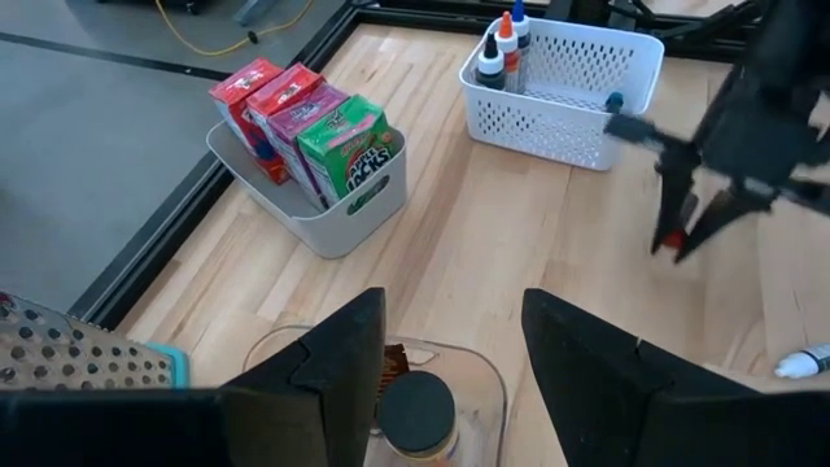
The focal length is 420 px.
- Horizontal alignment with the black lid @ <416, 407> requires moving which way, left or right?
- Left
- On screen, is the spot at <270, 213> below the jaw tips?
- No
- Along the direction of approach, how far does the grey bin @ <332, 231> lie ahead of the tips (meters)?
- 0.286 m
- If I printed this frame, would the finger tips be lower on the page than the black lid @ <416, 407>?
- No
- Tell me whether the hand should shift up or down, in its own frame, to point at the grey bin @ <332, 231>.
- Down
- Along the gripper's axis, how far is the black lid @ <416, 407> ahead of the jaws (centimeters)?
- 9.7 cm
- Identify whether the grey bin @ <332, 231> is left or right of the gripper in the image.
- Left
